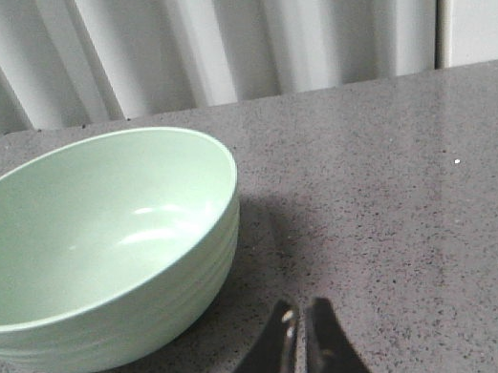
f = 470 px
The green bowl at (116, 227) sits thirty-one centimetres from the gripper's fingertips.
